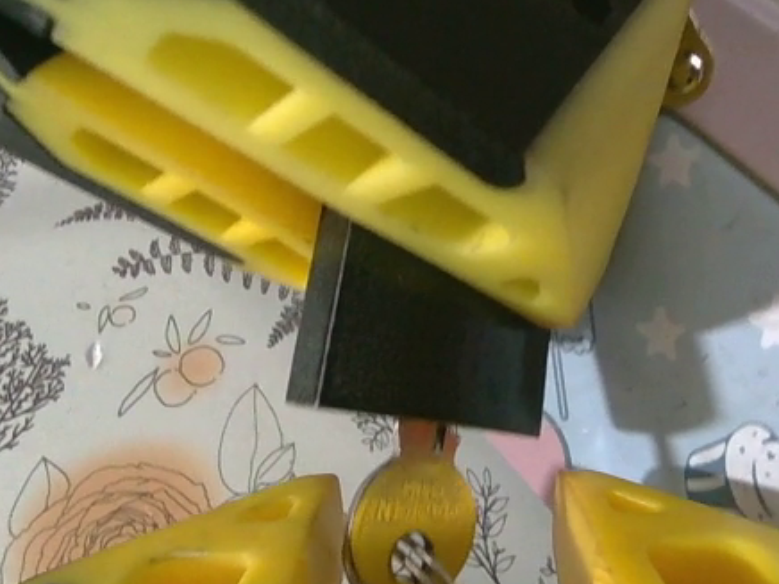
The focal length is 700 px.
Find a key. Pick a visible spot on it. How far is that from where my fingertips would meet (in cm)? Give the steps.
Where the fingertips would meet: pixel (450, 508), depth ~ 9.3 cm
Key: pixel (418, 497), depth ~ 8.4 cm
Ahead = object depth - fingertip depth = 8.4 - 9.3 = -0.9 cm
Right of the fingertips ~ -0.4 cm
Down from the fingertips ~ -0.5 cm
Straight-line distance = sqrt(ahead**2 + right**2 + down**2) = sqrt((-0.9)**2 + (-0.4)**2 + (-0.5)**2) = 1.1 cm
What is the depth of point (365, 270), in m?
0.07
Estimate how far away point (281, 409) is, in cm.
16.4
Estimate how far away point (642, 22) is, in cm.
6.5
